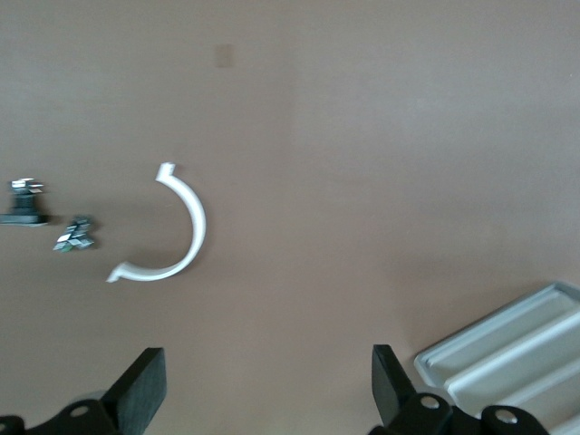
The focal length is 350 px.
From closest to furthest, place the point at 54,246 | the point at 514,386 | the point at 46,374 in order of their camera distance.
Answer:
1. the point at 514,386
2. the point at 54,246
3. the point at 46,374

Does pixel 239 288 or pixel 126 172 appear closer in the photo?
pixel 126 172

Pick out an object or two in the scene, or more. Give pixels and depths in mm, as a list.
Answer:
- white curved plastic clip (198, 222): 522 mm

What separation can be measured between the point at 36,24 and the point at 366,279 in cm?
58.6

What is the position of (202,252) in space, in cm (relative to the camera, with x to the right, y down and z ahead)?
(-13.9, 4.8, 54.0)

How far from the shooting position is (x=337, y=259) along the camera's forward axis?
1.837 ft

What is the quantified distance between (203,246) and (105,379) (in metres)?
0.28

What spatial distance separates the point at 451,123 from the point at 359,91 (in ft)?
0.49

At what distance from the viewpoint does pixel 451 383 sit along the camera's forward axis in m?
0.51

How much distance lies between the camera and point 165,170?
502 mm

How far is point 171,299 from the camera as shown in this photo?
553 mm

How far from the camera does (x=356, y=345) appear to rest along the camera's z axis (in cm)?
59.6

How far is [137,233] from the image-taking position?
20.70 inches

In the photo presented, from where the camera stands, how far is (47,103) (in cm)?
47.8

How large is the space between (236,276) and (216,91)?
0.28 metres

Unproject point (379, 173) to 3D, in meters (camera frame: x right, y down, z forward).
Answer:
(0.131, -0.073, 0.535)

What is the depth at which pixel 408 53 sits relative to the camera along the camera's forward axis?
19.67 inches

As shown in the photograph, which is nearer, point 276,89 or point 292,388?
point 276,89
